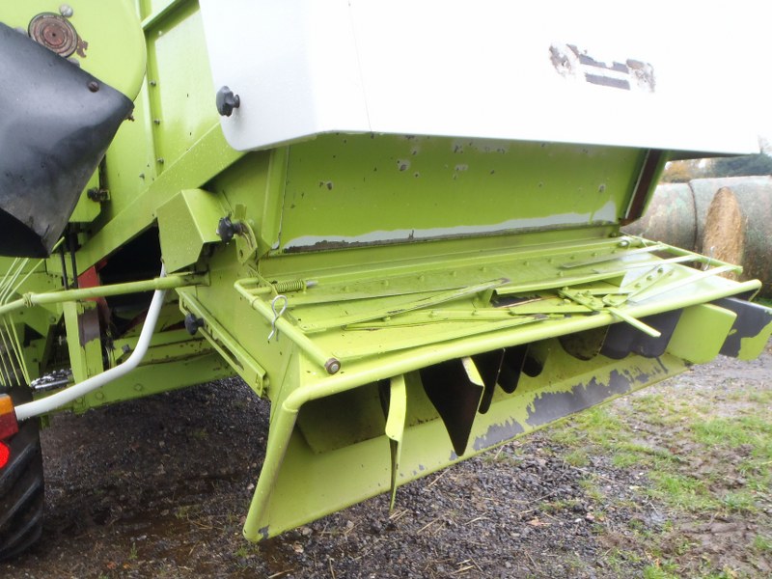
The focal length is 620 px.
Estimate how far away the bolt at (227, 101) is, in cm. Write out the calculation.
Endpoints: (227, 86), (227, 117)
True span ~ 5.9 cm
Apparent span = 117 - 86 = 31 px
Distance from the camera = focal length * true span / apparent span = 620 * 5.9 / 31 = 118.0 cm
